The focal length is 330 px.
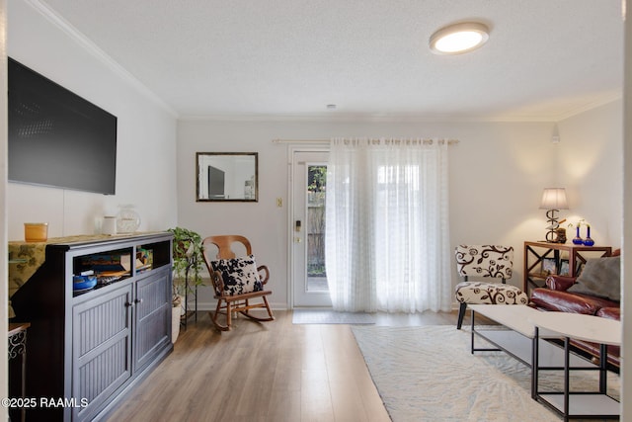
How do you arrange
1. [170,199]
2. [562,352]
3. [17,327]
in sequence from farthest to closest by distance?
[170,199]
[562,352]
[17,327]

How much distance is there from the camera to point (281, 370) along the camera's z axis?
8.34 ft

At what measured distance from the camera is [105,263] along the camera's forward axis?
7.09 ft

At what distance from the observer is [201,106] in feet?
12.3

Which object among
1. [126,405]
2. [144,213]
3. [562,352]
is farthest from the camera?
[144,213]

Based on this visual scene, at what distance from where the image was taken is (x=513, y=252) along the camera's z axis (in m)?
4.01

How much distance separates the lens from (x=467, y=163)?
415 centimetres

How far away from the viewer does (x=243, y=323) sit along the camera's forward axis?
11.8 ft

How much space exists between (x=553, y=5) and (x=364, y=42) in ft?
3.67

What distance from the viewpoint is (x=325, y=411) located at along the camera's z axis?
2020mm

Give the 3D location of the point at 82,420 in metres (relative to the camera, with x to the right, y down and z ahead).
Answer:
(-1.23, 1.10, 1.74)

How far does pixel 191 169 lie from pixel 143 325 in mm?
2162

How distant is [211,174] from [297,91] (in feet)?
5.09

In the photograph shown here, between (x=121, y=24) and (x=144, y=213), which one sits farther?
(x=144, y=213)

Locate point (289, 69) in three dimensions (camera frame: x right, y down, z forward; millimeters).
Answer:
(-220, -1187, 2783)

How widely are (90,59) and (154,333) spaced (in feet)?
6.94

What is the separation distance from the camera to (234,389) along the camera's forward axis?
7.39 feet

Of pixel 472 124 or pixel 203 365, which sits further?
pixel 472 124

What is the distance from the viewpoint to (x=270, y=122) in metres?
4.10

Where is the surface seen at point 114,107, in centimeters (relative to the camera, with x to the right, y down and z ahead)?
(-167, -86, 274)

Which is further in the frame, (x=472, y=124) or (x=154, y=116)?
(x=472, y=124)

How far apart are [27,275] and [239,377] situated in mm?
1486

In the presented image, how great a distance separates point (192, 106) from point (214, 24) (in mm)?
1783
